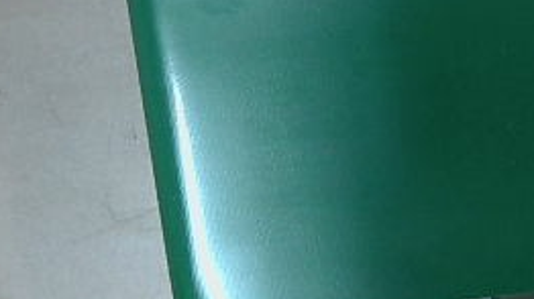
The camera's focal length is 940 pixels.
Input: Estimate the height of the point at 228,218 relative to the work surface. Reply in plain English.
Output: It's 7.3 cm up.
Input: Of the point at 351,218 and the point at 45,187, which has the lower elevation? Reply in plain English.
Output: The point at 45,187 is lower.
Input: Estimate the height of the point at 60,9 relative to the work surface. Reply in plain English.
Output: It's 0.0 cm up.
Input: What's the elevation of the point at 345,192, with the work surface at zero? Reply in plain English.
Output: It's 7.2 cm up.
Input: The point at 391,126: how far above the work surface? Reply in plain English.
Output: Its height is 7.2 cm.
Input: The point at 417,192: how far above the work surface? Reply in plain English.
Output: It's 7.3 cm up.
